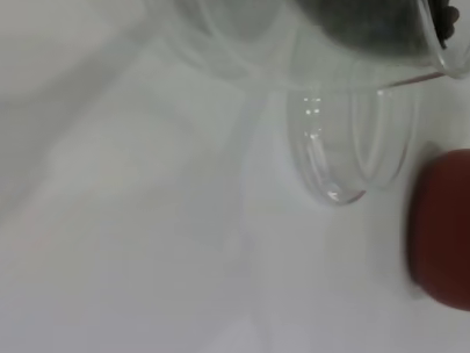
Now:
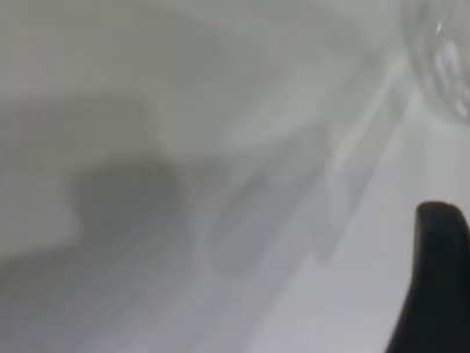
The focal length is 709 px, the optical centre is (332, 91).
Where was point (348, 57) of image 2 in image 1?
[246, 160]
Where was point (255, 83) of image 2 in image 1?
[184, 177]
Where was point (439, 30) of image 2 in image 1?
[313, 141]
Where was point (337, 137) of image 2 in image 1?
[236, 213]
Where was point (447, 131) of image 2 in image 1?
[320, 212]
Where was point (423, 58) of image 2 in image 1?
[301, 160]
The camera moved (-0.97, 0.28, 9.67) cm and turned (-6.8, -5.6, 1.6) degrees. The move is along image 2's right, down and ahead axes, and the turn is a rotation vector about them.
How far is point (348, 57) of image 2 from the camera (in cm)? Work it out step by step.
Match in image 1: (246, 160)
Lens distortion: small
Corrected for the turn = (246, 160) rotated by (6.8, 5.6, -1.6) degrees = (317, 77)
Disparity in x = 317 - 348 = -31 px
Pixels from centre = 317 - 332 = -15 px
Depth = (focal length * move right - pixels from centre * move ahead) / disparity = (709 * (-0.97) - (-15) * 9.67) / (-31) = (-687.73 - (-145.05)) / (-31) = -542.68 / (-31) = 17.5 cm
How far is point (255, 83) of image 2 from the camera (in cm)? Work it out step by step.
Match in image 1: (184, 177)
Lens distortion: small
Corrected for the turn = (184, 177) rotated by (6.8, 5.6, -1.6) degrees = (257, 95)
Disparity in y = 95 - 83 = 12 px
Pixels from centre = 95 - 91 = 4 px
Depth = (focal length * move down - pixels from centre * move ahead) / disparity = (709 * 0.28 - 4 * 9.67) / 12 = (198.52 - 38.68) / 12 = 159.84 / 12 = 13.3 cm
